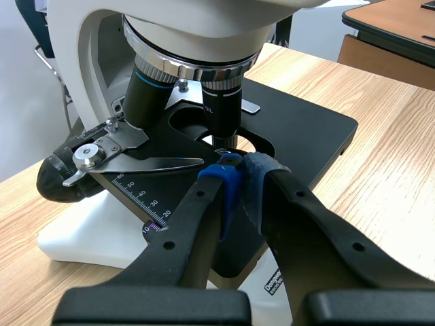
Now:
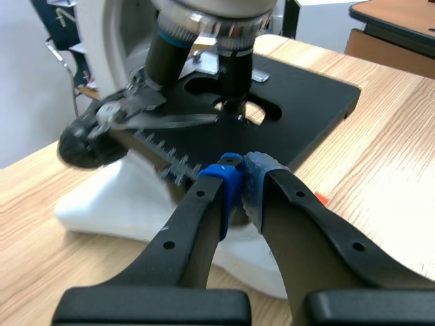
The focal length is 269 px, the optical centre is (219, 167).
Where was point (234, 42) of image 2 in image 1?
[220, 84]
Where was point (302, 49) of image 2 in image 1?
[294, 59]
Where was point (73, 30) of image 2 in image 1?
hidden
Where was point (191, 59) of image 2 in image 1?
[177, 86]
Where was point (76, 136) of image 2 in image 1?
[56, 169]
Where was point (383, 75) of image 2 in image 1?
[378, 85]
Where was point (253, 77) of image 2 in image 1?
[243, 109]
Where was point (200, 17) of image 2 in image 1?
[181, 62]
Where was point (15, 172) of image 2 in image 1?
out of view
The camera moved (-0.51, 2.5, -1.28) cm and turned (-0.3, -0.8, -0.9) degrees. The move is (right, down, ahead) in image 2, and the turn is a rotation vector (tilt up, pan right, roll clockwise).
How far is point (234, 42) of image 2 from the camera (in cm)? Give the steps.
In image 1: (220, 84)
Lens distortion: small
Corrected for the turn = (220, 84) rotated by (0.3, 0.8, 0.9) degrees = (225, 82)
Disparity in y = 82 - 42 = 40 px
Pixels from centre = 82 - 167 = -85 px
Depth = (focal length * move down - pixels from centre * move ahead) / disparity = (269 * 2.5 - (-85) * (-1.28)) / 40 = (672.5 - 108.8) / 40 = 563.7 / 40 = 14.1 cm
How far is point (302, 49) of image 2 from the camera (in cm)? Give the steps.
In image 1: (294, 59)
Lens distortion: small
Corrected for the turn = (294, 59) rotated by (0.3, 0.8, 0.9) degrees = (300, 58)
Disparity in y = 58 - 49 = 9 px, too small to triangulate
Depth ≈ 65.0 cm
